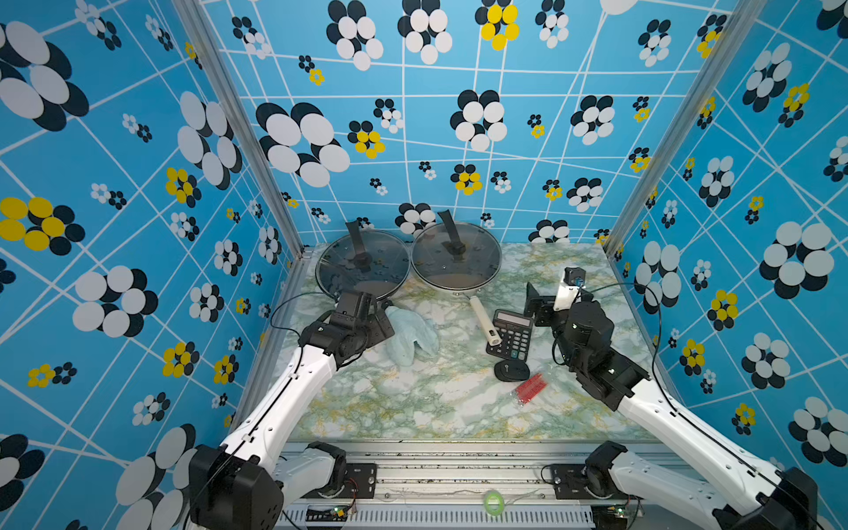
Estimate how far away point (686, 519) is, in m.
0.514
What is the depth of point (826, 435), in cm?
57.8
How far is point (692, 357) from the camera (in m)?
0.873
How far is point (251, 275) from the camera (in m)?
0.986
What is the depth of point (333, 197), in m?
1.095
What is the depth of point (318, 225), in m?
1.187
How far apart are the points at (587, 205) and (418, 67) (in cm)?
69.9
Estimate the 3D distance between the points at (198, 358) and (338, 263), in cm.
55.5
